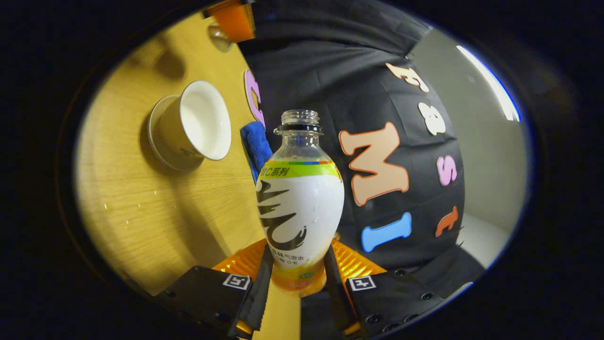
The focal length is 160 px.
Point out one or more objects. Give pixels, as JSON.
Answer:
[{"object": "water bottle", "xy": [300, 199]}, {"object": "teacup", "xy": [191, 123]}]

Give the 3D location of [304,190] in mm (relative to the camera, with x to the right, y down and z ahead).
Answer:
(1, 10, 82)

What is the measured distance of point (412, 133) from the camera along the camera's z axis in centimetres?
65.9

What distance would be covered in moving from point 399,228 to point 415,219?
127 mm

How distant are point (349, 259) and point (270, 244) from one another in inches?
2.42

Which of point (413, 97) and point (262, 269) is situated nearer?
point (262, 269)

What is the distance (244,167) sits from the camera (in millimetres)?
393

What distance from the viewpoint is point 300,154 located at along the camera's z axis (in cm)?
9.4

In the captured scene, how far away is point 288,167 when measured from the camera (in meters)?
0.09

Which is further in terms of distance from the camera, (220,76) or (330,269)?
(220,76)

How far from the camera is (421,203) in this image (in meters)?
0.66

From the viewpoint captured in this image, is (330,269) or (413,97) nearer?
(330,269)

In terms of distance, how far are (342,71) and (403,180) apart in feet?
2.58

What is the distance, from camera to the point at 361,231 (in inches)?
27.25

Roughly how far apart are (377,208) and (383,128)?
46.5cm

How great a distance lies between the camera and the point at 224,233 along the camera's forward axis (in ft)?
0.72

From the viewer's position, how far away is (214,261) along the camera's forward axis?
0.529 feet

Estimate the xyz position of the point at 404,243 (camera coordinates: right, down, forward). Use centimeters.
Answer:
(61.1, 47.2, 66.3)
